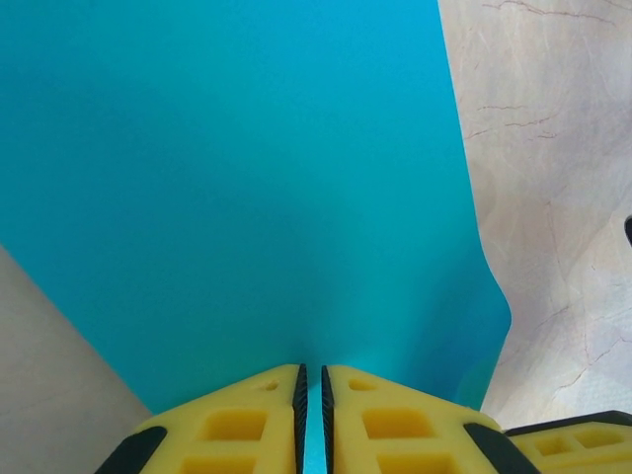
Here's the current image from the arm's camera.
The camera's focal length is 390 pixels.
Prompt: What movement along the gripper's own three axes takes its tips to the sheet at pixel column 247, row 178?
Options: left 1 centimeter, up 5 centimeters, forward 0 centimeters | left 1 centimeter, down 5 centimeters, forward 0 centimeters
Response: left 1 centimeter, up 5 centimeters, forward 0 centimeters

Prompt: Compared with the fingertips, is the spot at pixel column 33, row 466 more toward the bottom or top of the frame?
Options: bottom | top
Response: bottom

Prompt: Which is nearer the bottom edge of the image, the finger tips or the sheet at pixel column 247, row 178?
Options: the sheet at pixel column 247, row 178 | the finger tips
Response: the finger tips

